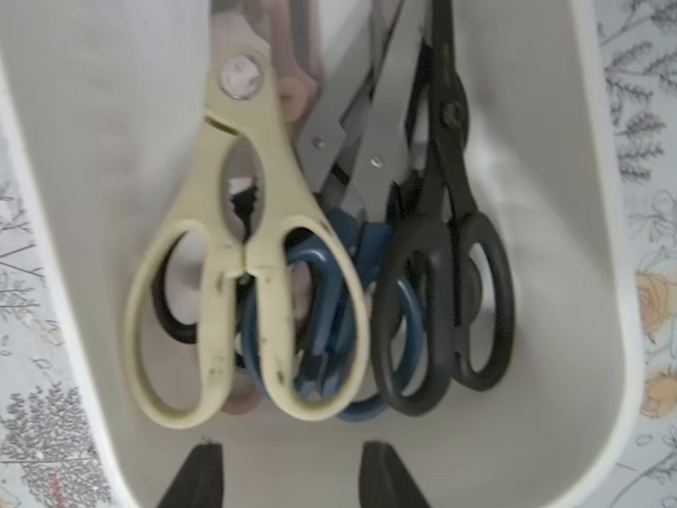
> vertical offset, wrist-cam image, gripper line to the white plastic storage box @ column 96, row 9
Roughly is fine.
up by 3 in
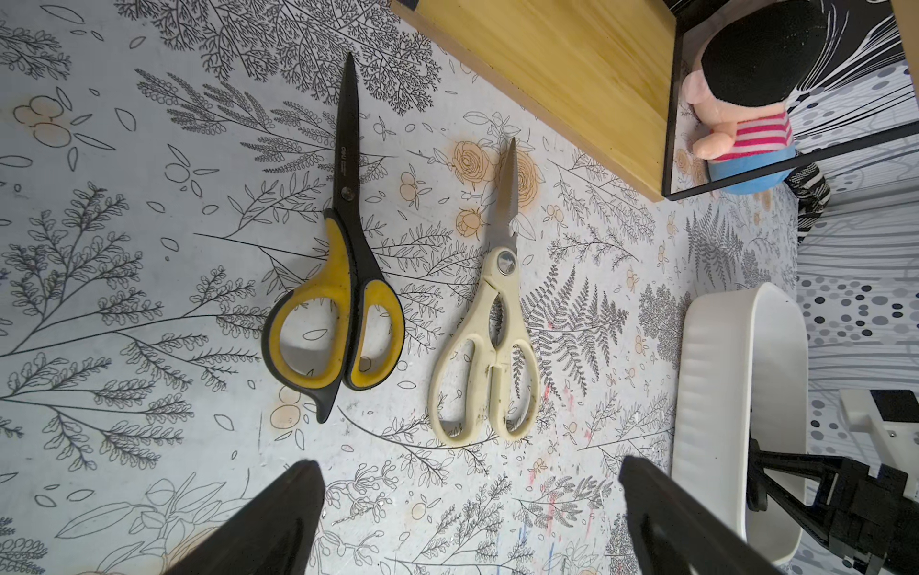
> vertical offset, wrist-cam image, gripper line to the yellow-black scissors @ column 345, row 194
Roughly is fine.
up by 2 in
